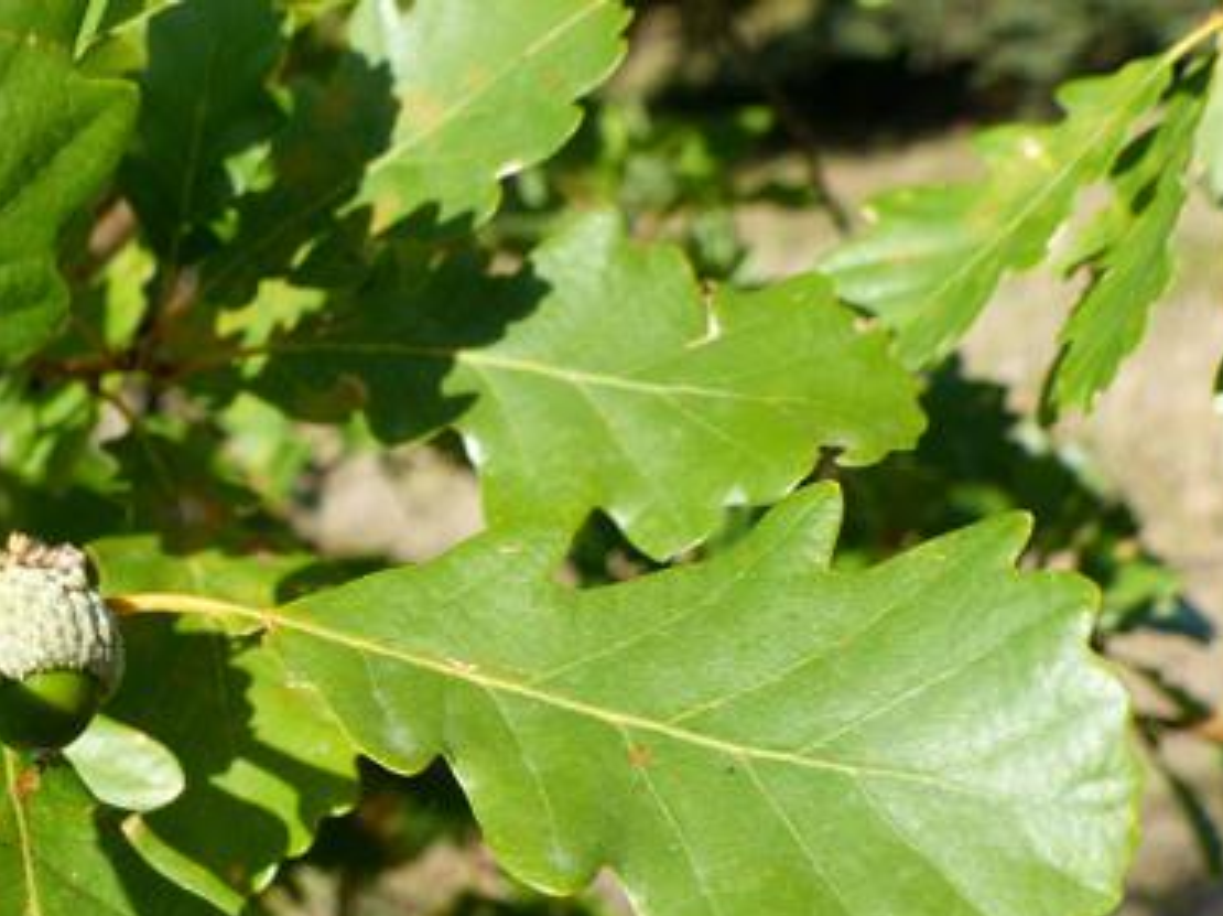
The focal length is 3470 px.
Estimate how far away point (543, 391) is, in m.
0.351
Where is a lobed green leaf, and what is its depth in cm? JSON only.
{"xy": [768, 749], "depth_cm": 29.8}
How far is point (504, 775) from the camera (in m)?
0.301
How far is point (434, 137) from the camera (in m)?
0.355
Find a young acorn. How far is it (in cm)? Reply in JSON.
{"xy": [31, 646], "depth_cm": 29.1}
